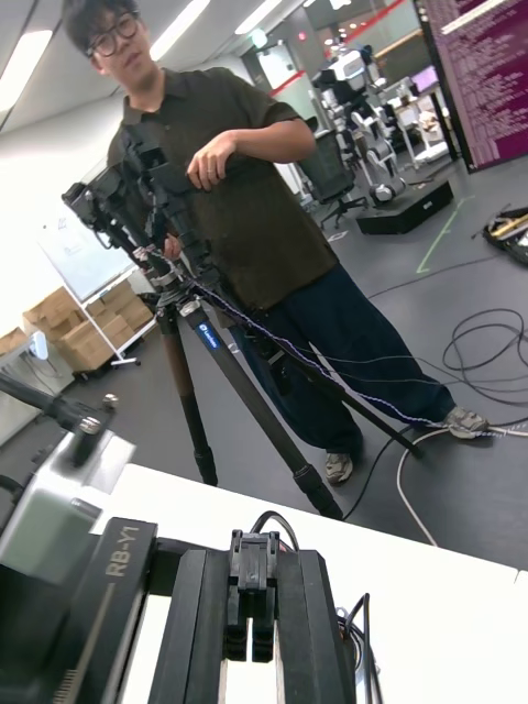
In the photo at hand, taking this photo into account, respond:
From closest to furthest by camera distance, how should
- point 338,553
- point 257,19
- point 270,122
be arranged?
point 338,553 < point 270,122 < point 257,19

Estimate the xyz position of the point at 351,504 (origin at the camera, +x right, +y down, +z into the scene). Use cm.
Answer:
(33.7, 54.5, 155.4)

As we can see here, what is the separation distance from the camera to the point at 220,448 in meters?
2.370

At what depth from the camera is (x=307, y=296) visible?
1.227 m

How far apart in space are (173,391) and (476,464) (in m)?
2.389

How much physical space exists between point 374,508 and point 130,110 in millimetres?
1424

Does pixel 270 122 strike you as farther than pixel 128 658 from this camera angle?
Yes

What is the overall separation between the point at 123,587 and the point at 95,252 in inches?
178.18

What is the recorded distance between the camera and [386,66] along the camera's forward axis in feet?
13.599

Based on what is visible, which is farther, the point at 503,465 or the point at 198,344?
the point at 198,344

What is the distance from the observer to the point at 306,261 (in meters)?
1.192

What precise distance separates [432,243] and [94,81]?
4331 mm

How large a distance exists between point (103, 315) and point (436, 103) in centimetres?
403.3

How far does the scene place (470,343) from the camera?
77.53 inches

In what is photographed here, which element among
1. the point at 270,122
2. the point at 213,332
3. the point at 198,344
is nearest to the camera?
the point at 213,332

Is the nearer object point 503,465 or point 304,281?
point 304,281

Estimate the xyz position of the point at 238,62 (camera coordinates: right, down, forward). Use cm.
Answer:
(-27.4, -406.6, 597.4)

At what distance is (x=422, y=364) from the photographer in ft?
6.646

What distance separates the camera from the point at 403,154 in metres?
4.430

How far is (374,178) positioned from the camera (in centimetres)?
406.8

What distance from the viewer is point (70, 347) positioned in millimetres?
4595

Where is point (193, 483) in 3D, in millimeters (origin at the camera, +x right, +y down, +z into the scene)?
(-127, 255, 846)

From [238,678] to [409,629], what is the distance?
20.0 centimetres
